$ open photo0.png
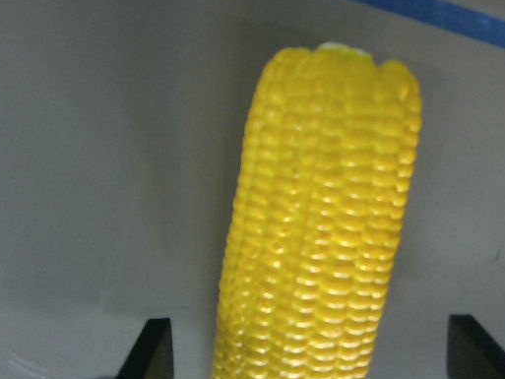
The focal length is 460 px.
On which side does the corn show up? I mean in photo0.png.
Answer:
right
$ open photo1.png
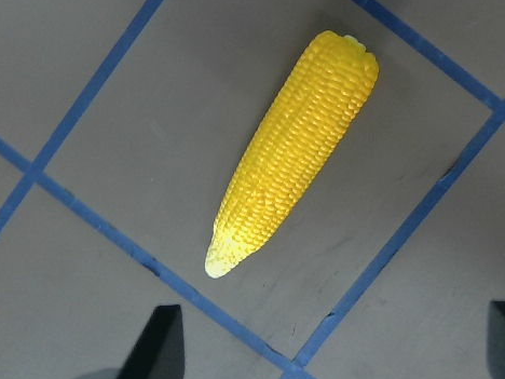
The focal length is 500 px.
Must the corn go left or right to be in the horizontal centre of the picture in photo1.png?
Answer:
left
